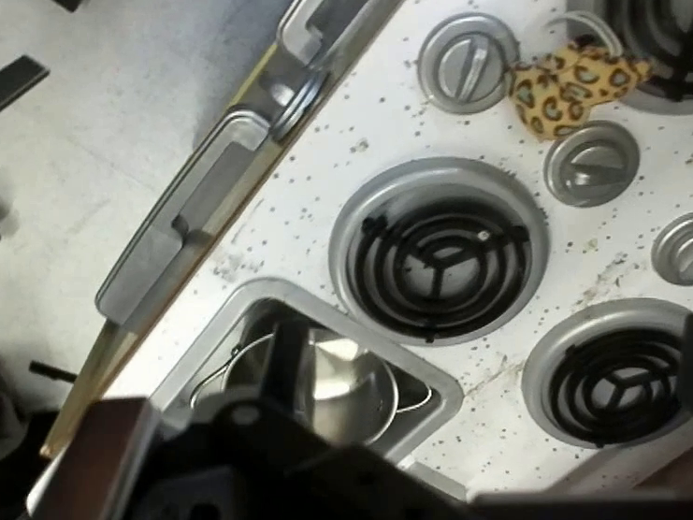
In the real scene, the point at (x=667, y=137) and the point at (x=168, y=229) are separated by 40 centimetres, point to point.
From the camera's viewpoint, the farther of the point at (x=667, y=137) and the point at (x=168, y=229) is the point at (x=168, y=229).
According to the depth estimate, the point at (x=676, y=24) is 33 centimetres from the camera.
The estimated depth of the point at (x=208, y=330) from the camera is 48 centimetres.
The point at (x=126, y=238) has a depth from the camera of 116 centimetres.
